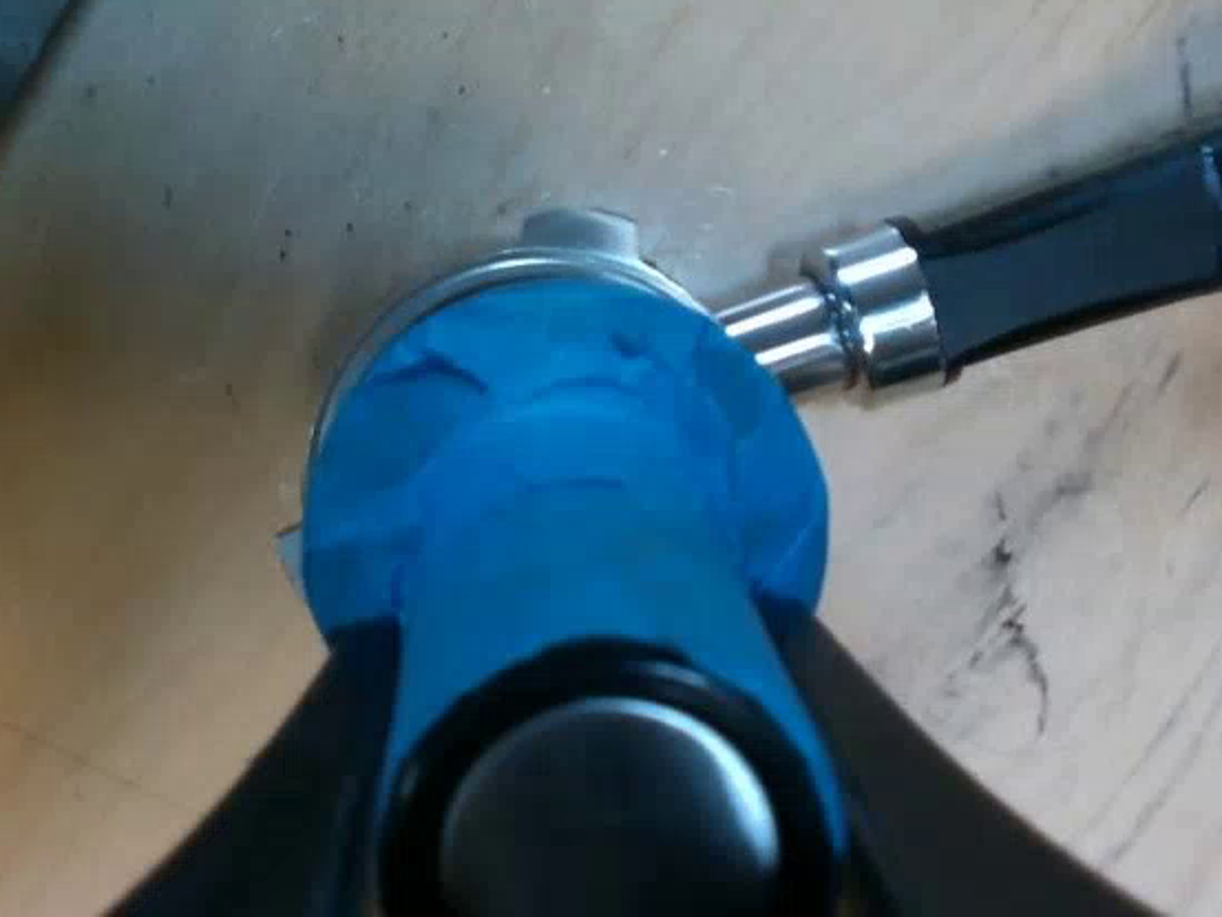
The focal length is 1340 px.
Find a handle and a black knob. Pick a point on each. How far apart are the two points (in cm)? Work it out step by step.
Handle: pixel (1079, 266), depth ≈ 19.0 cm
Black knob: pixel (604, 807), depth ≈ 7.7 cm
Difference in the image plane ≈ 8.5 cm
Depth difference = 19.0 - 7.7 = 11.3 cm
Distance = √(difference in the image plane² + depth difference²) = √(8.5² + 11.3²) = 14.1 cm
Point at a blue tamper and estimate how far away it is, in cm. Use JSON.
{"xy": [560, 454], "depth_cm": 10.7}
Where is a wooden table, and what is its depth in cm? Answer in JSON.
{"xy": [140, 520], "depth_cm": 20.1}
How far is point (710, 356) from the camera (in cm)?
12.4
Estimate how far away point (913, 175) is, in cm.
21.2
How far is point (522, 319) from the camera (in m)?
0.12
